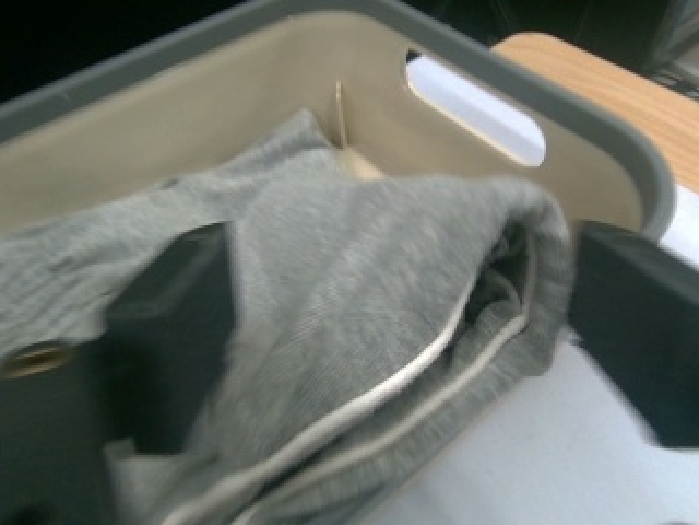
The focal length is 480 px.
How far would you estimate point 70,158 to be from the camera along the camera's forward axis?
20.4 centimetres

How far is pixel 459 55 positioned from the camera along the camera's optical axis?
0.623 ft

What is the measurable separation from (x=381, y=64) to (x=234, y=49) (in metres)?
0.070

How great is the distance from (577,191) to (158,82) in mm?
179

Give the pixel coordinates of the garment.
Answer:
(344, 250)

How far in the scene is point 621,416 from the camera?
18.0 cm

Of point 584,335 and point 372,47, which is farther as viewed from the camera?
point 372,47

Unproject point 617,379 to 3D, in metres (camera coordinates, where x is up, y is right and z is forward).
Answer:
(-0.022, 0.051, 0.088)

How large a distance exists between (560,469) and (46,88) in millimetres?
251

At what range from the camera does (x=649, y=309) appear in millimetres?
79

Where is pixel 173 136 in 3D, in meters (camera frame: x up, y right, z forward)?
(0.059, -0.082, 0.226)

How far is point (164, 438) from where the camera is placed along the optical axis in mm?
73

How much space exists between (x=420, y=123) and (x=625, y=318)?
16.9 centimetres

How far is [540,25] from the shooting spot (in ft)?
3.932

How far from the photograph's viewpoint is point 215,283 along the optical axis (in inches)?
3.50

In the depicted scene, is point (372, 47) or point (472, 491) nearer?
point (472, 491)

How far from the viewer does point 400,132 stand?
24.8cm

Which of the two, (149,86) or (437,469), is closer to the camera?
(437,469)
